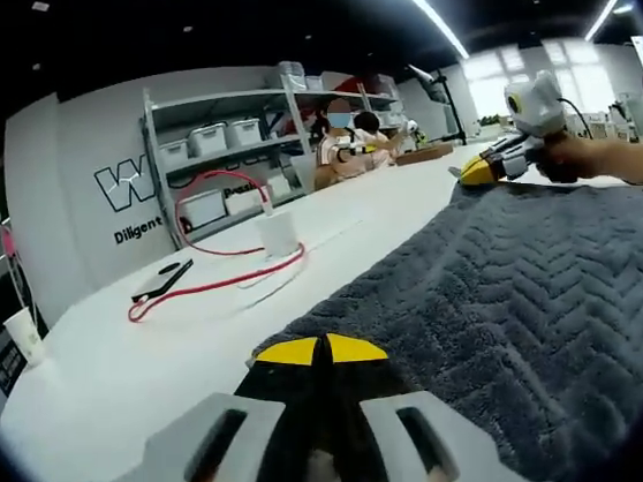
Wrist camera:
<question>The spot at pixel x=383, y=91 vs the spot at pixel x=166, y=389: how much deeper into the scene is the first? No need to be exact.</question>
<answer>3.9 meters</answer>
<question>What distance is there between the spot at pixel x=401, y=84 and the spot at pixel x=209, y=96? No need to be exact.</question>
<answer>4.4 meters</answer>
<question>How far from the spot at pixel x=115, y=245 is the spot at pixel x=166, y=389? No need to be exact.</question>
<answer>2.4 meters</answer>
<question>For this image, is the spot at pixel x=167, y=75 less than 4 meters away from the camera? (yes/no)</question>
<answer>yes</answer>
